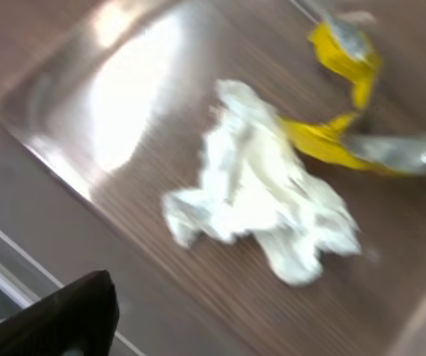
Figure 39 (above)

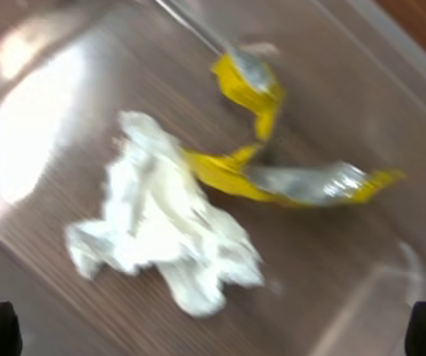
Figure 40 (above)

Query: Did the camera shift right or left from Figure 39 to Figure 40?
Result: right
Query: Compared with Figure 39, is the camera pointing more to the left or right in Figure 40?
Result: right
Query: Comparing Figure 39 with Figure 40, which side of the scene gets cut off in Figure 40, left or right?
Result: left
